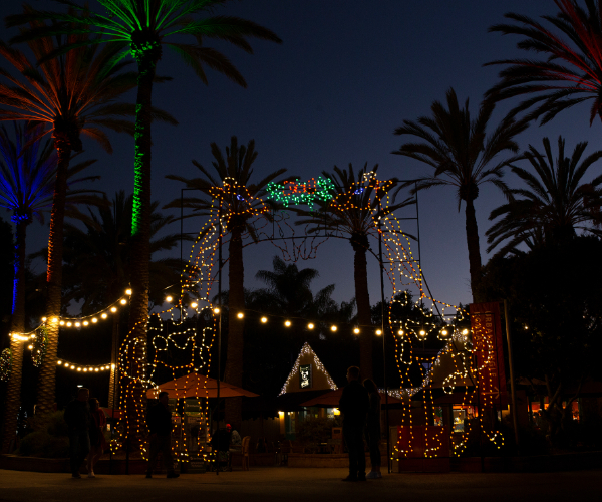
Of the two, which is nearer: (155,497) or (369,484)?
(155,497)

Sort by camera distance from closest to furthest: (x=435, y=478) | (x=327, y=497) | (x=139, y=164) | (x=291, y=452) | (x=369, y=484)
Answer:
(x=327, y=497) → (x=369, y=484) → (x=435, y=478) → (x=139, y=164) → (x=291, y=452)

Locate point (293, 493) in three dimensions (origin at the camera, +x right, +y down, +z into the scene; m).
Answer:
(-0.09, 2.97, 8.11)

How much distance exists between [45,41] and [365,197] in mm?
13266

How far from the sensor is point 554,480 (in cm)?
1008

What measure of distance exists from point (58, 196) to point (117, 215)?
1164 cm

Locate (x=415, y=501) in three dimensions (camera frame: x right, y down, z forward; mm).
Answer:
(1212, 2640, 6988)

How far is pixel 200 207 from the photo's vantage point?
85.1 feet

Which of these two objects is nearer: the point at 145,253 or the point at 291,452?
the point at 145,253

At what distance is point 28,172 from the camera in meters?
24.8

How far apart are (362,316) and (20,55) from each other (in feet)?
48.8

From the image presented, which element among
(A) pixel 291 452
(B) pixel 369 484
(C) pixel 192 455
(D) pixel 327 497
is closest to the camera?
(D) pixel 327 497

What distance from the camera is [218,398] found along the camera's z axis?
13078 millimetres

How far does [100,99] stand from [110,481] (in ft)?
46.2

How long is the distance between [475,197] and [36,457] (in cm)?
1612

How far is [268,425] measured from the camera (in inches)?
1593

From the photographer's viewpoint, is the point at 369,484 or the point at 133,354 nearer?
the point at 369,484

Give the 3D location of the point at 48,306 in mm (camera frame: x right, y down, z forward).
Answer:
(-7604, 1678, 19969)

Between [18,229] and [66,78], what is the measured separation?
7232mm

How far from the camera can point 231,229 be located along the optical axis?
80.5ft

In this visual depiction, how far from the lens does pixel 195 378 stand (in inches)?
682

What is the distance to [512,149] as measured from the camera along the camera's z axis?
76.9 ft

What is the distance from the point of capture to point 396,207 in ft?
88.2
